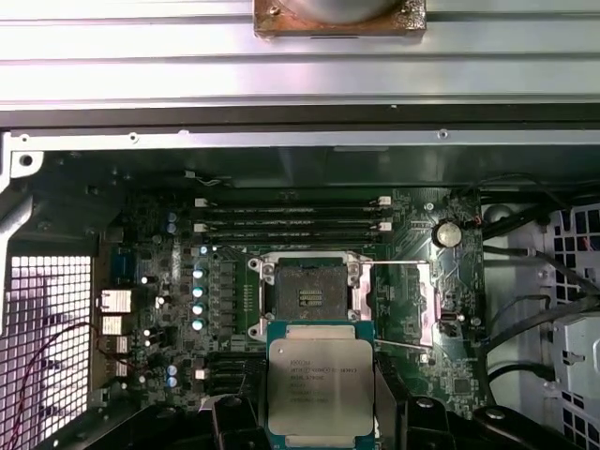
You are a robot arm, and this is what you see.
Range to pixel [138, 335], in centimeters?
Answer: 30.4cm
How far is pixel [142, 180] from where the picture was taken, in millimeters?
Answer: 279mm
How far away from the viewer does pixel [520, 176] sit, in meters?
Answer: 0.270m
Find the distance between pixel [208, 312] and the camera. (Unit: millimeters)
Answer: 307mm
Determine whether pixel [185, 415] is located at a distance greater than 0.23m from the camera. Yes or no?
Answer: No
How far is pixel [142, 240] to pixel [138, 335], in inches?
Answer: 3.1in
